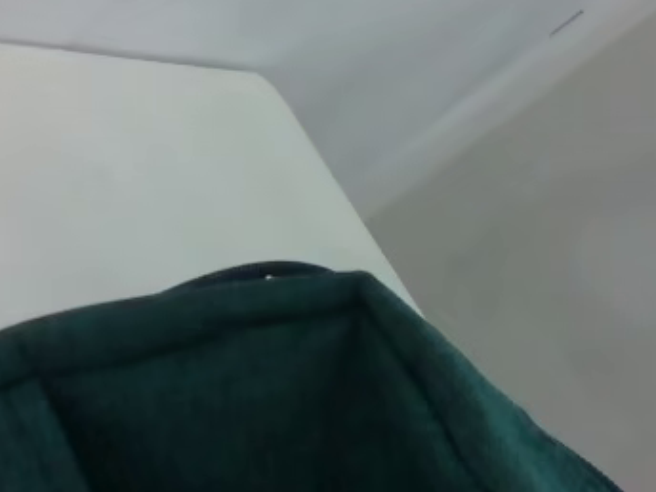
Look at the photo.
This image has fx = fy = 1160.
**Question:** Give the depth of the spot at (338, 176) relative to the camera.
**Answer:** 129.0 cm

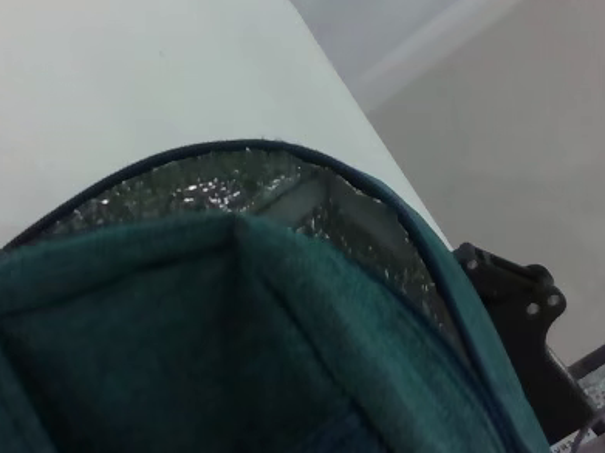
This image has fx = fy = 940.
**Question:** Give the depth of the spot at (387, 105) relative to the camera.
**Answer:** 169.6 cm

